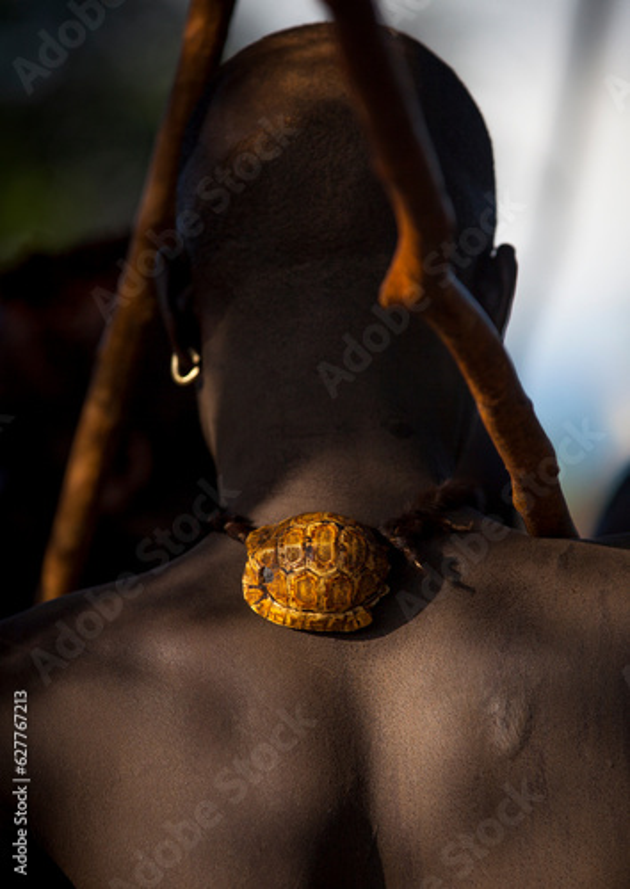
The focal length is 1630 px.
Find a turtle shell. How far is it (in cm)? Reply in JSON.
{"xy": [315, 573], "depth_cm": 80.5}
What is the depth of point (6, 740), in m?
0.83
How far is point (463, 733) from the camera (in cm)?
78.6
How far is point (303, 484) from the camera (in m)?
0.87
